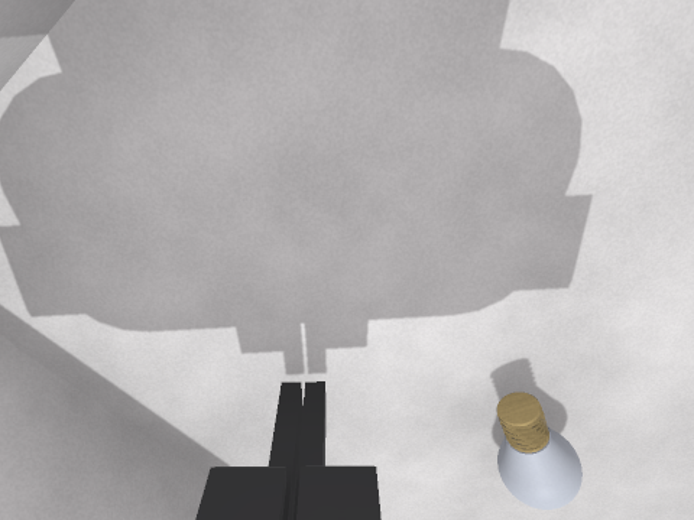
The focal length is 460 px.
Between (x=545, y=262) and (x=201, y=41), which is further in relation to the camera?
(x=545, y=262)

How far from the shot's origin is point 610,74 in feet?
0.332

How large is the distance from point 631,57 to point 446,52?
0.130 ft

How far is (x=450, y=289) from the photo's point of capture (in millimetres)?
123

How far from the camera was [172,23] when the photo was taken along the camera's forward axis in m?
0.090

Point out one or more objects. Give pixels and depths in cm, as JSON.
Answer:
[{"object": "tray", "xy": [333, 240], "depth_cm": 11.4}, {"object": "bulb", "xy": [535, 455], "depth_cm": 12.8}]

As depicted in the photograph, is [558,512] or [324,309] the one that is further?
[558,512]

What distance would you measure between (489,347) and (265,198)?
0.076 m

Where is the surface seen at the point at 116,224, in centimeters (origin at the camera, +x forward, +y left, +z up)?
(10.8, 5.6, 0.9)

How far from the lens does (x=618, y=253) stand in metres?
0.121

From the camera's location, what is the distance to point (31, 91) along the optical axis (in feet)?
0.308

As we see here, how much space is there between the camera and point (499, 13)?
94 mm

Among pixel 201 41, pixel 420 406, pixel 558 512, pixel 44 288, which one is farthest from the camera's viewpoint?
pixel 558 512

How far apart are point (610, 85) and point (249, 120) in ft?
0.260

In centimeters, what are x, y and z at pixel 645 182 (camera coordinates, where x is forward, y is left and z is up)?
(11.3, -7.2, 1.9)

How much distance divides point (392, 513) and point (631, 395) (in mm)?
88

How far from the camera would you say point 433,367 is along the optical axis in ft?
0.442

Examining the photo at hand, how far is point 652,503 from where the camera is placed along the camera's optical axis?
170 millimetres
